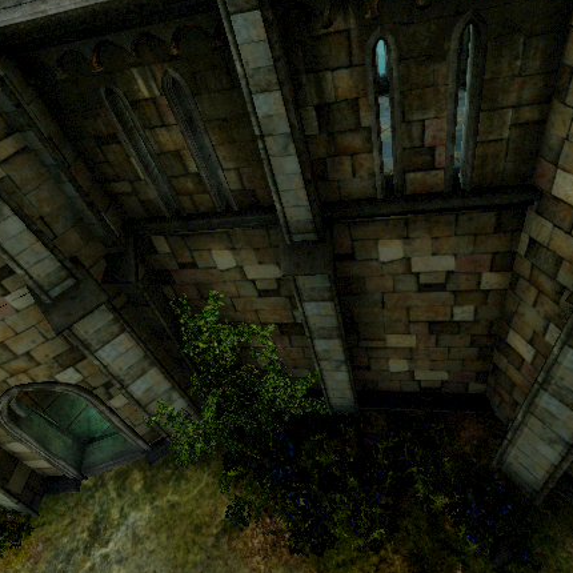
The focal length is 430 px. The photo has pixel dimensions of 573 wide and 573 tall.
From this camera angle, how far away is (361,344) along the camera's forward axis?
9.46 m

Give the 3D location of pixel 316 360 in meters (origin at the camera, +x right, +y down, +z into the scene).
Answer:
(0.61, 1.48, 9.18)

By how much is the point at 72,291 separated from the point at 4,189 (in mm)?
2091

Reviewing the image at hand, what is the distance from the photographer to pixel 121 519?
10.6 m

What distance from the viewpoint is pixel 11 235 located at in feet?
20.3

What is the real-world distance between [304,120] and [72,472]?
1028 centimetres

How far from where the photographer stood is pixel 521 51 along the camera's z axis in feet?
15.3

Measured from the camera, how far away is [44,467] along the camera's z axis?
10.8 meters

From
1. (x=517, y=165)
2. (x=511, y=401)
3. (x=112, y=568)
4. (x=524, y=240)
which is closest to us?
(x=517, y=165)

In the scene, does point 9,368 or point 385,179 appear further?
point 9,368

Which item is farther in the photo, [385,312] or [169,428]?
[169,428]

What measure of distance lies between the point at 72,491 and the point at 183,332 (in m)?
5.20

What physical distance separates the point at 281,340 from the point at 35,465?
22.4 ft

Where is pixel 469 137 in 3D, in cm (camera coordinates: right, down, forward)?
(245, -202, 560)

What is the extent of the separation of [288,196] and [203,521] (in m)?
7.75

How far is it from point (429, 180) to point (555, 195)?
1620mm

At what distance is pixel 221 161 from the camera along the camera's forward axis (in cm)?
638

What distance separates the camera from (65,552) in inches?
408

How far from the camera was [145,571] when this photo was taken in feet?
32.0

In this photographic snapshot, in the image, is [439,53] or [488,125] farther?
[488,125]

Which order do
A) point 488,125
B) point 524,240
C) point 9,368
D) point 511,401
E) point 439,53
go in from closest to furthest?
point 439,53 < point 488,125 < point 524,240 < point 9,368 < point 511,401

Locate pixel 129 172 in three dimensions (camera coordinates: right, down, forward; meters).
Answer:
(-2.58, -1.90, 6.76)

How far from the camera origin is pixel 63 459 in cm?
1059
